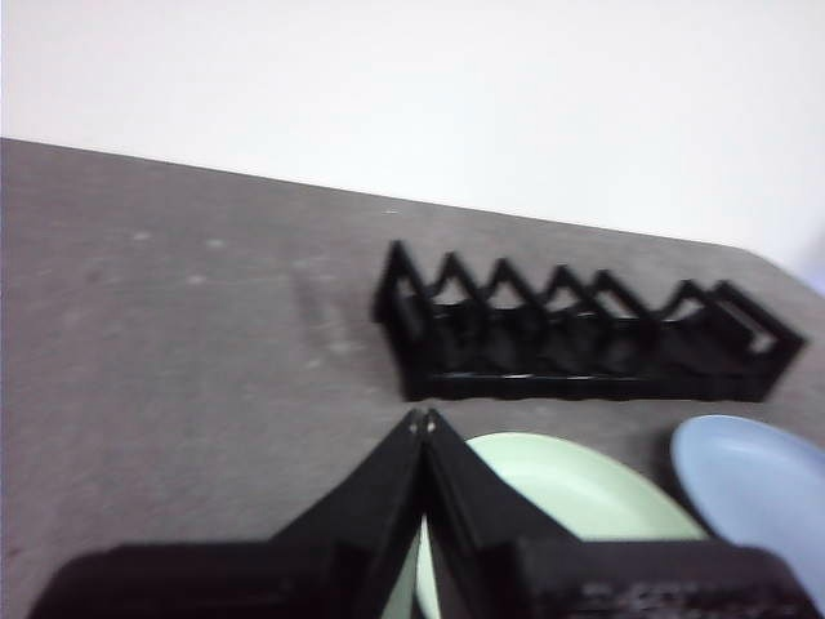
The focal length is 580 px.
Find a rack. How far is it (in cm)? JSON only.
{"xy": [579, 335], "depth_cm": 54.8}
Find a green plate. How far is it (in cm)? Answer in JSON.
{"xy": [569, 498], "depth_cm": 38.7}
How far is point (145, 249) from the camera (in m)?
0.515
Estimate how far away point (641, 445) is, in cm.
47.6
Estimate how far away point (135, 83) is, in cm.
63.7
